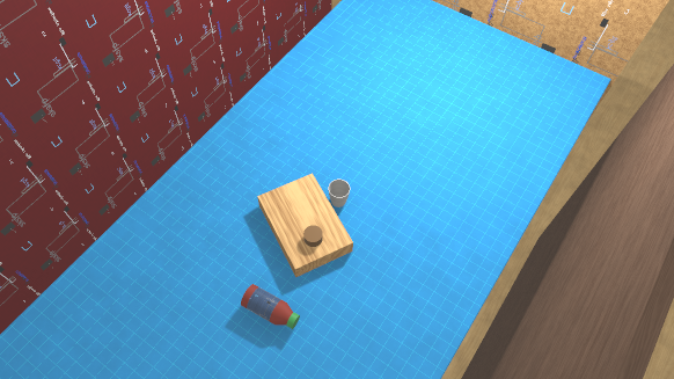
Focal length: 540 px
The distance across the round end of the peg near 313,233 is 40 millimetres.
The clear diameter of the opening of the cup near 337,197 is 46 millimetres.
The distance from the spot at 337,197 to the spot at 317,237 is 111 millimetres.
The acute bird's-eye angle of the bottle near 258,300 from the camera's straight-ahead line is 63 deg.
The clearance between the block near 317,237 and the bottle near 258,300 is 65 millimetres.
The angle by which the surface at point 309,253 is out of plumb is 89 deg.
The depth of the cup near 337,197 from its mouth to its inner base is 51 millimetres.
